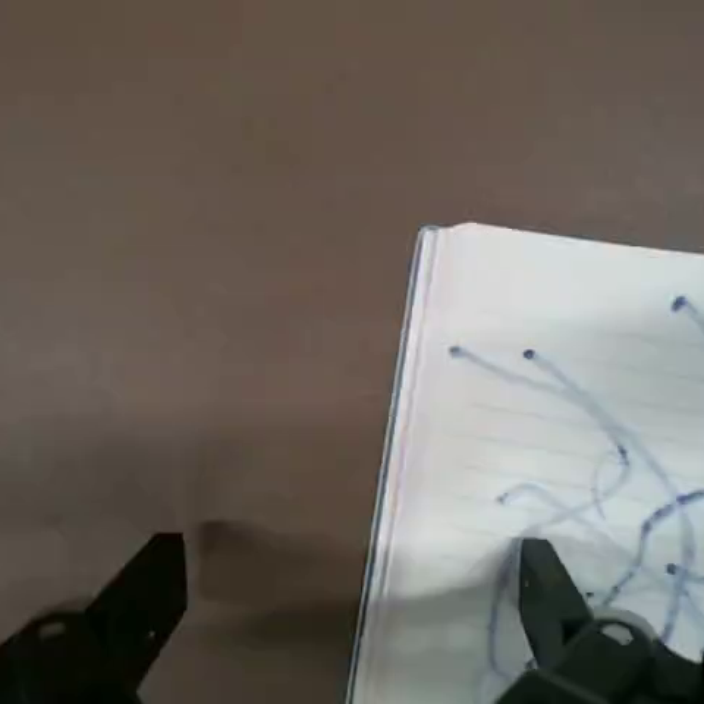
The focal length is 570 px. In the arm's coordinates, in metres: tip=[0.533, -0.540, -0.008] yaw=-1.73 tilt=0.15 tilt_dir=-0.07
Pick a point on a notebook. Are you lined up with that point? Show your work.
Notebook: at (635, 407)
Spot straight below the gripper: (355, 544)
Error right in the picture ≈ 0.072 m
Error up in the picture ≈ 0.039 m
Picture right, in the arm's axes = (cos(yaw), sin(yaw)) = (cos(-1.73), sin(-1.73)) = (-0.159, -0.987)
Picture up, in the arm's axes = (-sin(yaw), cos(yaw)) = (0.987, -0.159)
Move = error right · picture right + error up · picture up = 0.072 · (-0.159, -0.987) + 0.039 · (0.987, -0.159) = (0.027, -0.077) m
Target = tip + move = (0.533, -0.540) + (0.027, -0.077) = (0.560, -0.617) m
Length of the move = √(0.027² + (-0.077)²) = 0.082 m
Lined up (within 0.02 m)? 0.082 ≥ 0.02, so no
